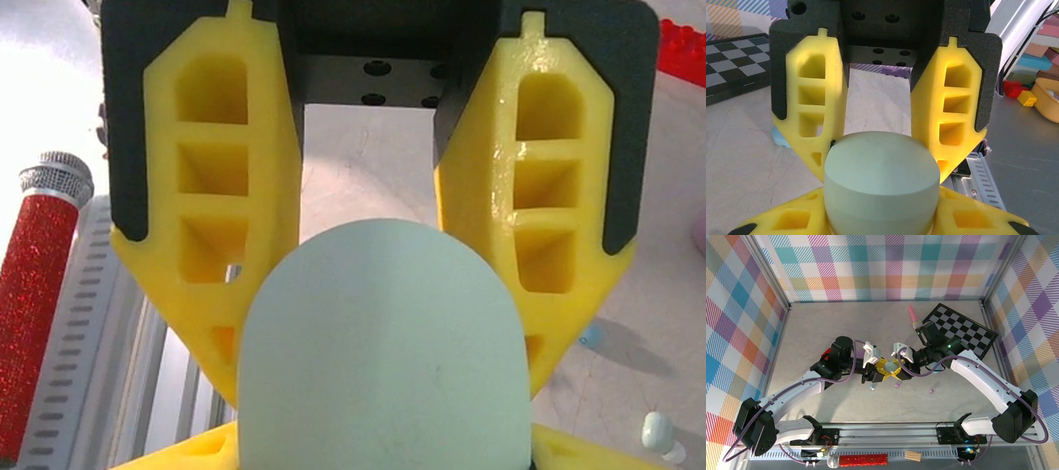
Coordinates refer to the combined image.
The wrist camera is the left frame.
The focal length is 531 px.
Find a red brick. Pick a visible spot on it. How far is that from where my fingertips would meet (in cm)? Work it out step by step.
Where the fingertips would meet: pixel (385, 453), depth ≈ 9.3 cm
Red brick: pixel (691, 53), depth ≈ 39.5 cm
Ahead = object depth - fingertip depth = 39.5 - 9.3 = 30.2 cm
Right of the fingertips ≈ 23.5 cm
Down from the fingertips ≈ -18.6 cm
Straight-line distance = √(ahead² + right² + down²) = √(30.2² + 23.5² + (-18.6)²) = 42.5 cm
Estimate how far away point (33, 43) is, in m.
0.55
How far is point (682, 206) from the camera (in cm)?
36.1
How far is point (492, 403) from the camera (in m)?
0.07
